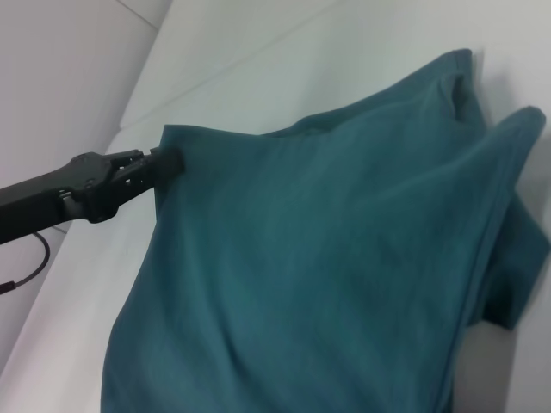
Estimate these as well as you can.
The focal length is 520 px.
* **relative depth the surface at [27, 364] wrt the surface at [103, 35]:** -0.232 meters
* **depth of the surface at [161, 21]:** 0.935 meters
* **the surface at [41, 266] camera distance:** 0.775 meters
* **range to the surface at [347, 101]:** 0.363 meters
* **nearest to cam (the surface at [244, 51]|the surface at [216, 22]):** the surface at [244, 51]
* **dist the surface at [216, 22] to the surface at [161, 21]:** 0.304 meters
